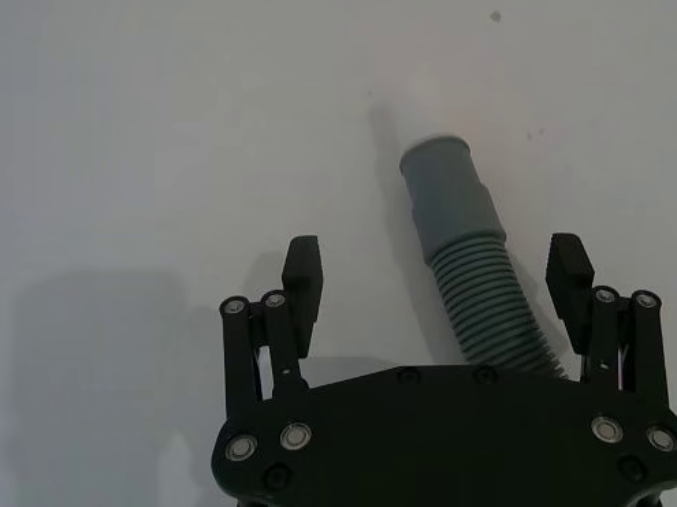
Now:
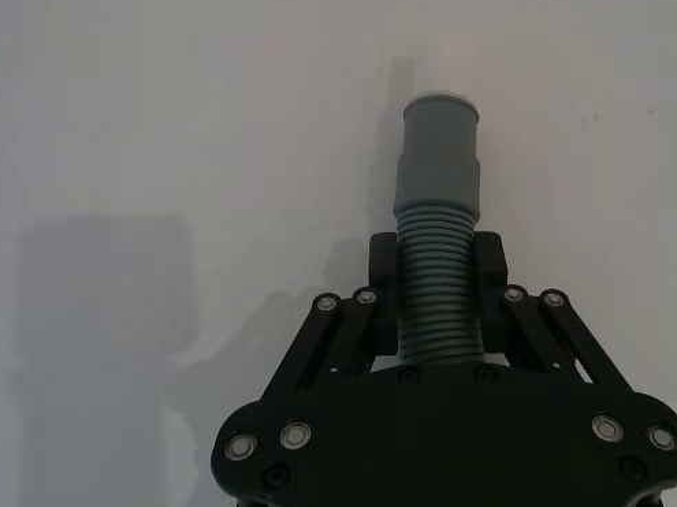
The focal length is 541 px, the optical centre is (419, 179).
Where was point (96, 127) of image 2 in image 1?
[66, 170]
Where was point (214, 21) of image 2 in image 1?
[178, 65]
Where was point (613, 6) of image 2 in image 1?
[553, 30]
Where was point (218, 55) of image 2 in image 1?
[183, 96]
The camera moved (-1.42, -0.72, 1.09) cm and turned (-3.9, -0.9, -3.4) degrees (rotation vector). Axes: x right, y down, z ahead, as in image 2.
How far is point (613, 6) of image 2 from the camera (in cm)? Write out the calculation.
In image 1: (553, 30)
Lens distortion: small
With the camera's turn undone = (553, 30) rotated by (3.9, 0.9, 3.4) degrees = (575, -2)
Parallax in x = 575 − 613 = -38 px
Pixels from centre = 575 − 419 = 156 px
Depth = (focal length × move right − pixels from centre × move ahead) ÷ parallax = (541 × (-1.42) − 156 × 1.09) ÷ (-38) = (-768.22 − 170.04) ÷ (-38) = -938.26 ÷ (-38) = 24.7 cm
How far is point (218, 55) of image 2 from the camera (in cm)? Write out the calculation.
In image 1: (183, 96)
Lens distortion: small
With the camera's turn undone = (183, 96) rotated by (3.9, 0.9, 3.4) degrees = (196, 45)
Parallax in x = 196 − 218 = -22 px
Pixels from centre = 196 − 419 = -223 px
Depth = (focal length × move right − pixels from centre × move ahead) ÷ parallax = (541 × (-1.42) − (-223) × 1.09) ÷ (-22) = (-768.22 − (-243.07)) ÷ (-22) = -525.15 ÷ (-22) = 23.9 cm
